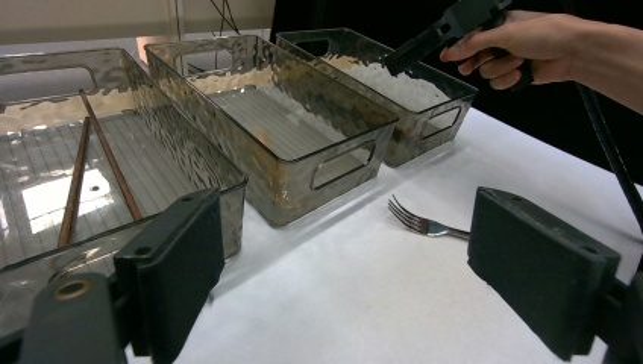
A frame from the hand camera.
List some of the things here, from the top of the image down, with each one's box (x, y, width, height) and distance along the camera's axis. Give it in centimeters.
- clear plastic bin: [276, 27, 202, 140], 49.1 cm
- clear plastic bin: [146, 35, 251, 191], 41.2 cm
- clear plastic bin: [0, 49, 247, 288], 34.0 cm
- brown wooden chopstick: [79, 89, 64, 131], 26.6 cm
- brown wooden chopstick: [58, 117, 33, 130], 26.5 cm
- silver metal fork: [388, 196, 81, 44], 32.9 cm

